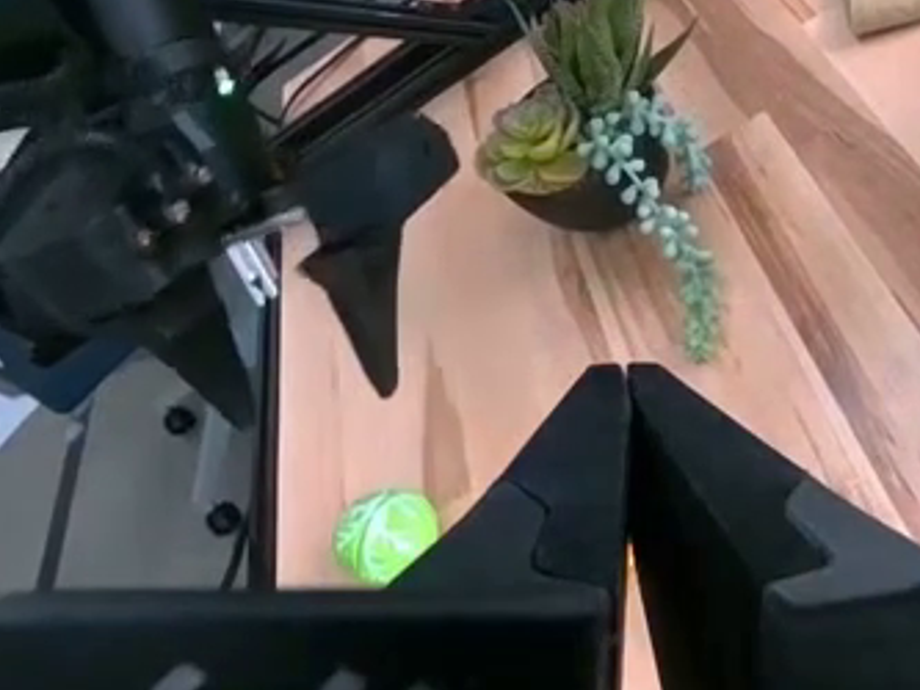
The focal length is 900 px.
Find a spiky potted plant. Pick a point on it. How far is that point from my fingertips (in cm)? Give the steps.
Where the fingertips would meet: pixel (637, 401), depth ≈ 10.9 cm
Spiky potted plant: pixel (581, 144), depth ≈ 47.0 cm
Ahead = object depth - fingertip depth = 47.0 - 10.9 = 36.1 cm
Right of the fingertips ≈ 0.6 cm
Down from the fingertips ≈ -7.3 cm
Straight-line distance = √(ahead² + right² + down²) = √(36.1² + 0.6² + (-7.3)²) = 36.8 cm
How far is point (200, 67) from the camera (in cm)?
27.4
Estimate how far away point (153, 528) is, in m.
2.10
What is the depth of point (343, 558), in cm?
43.3
